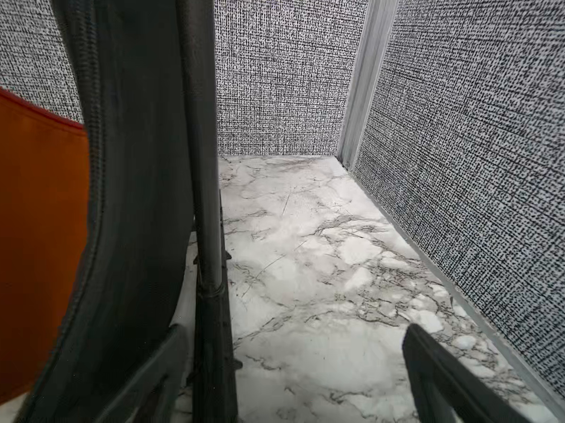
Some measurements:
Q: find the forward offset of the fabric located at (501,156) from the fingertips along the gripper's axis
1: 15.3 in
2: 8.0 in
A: 2
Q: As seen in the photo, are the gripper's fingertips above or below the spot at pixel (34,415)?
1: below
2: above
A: 2
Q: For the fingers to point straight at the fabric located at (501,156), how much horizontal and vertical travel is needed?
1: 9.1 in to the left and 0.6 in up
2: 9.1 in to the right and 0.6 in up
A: 2
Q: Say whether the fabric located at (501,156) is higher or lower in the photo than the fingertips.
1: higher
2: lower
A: 1
